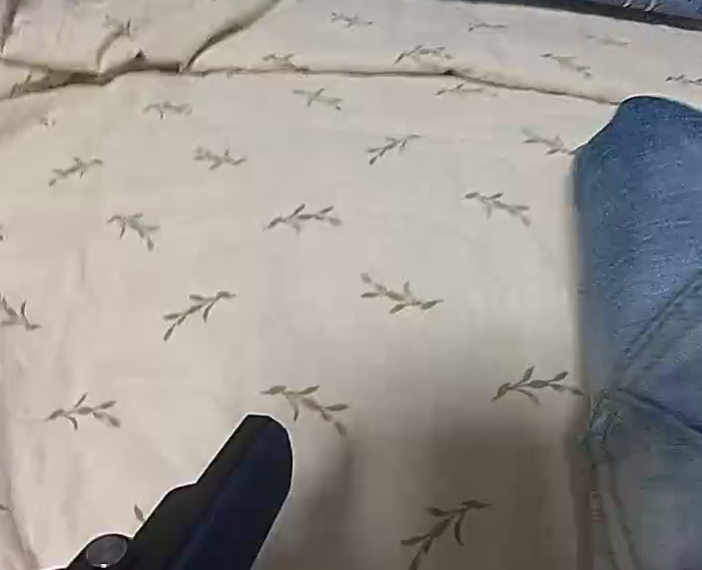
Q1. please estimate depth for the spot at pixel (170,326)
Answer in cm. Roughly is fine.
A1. 20 cm.

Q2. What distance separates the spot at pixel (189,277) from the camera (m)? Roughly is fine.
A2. 0.21 m.

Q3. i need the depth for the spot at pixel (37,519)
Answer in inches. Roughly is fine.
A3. 6 in.

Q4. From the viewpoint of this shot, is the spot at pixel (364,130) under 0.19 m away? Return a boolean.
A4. False

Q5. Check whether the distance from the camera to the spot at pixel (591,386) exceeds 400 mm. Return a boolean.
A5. False

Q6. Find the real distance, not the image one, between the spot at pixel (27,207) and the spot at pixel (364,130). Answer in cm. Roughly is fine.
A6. 15 cm.

